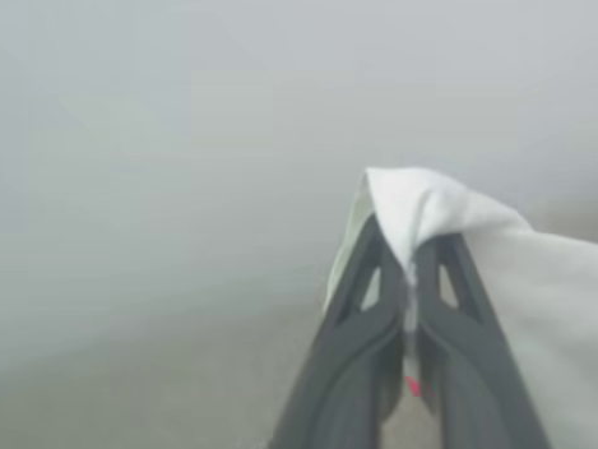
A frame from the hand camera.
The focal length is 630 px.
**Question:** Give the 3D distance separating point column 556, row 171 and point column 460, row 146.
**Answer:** 5.6 inches

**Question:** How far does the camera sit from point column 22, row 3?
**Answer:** 21.2 inches

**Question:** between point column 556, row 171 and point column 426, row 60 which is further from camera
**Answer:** point column 556, row 171

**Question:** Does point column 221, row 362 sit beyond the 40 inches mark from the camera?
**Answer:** no

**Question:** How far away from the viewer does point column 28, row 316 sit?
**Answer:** 26.8 inches

